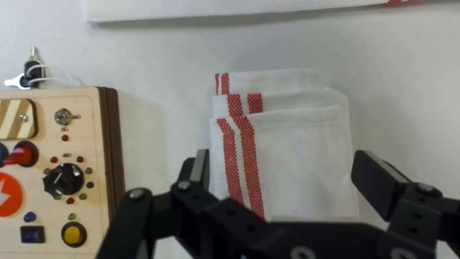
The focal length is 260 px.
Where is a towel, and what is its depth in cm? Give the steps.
Position in the image: (298, 144)
Endpoints: (210, 145), (352, 144)
Size in pixels = √((352 − 210)² + (145 − 144)²) = 142 px
Physical size ≈ 11.0 cm
Depth = focal length × physical size ÷ size in pixels = 260 × 11.0 ÷ 142 = 20.1 cm
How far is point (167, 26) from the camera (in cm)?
23.3
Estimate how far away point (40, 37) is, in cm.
24.6
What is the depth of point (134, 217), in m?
0.093
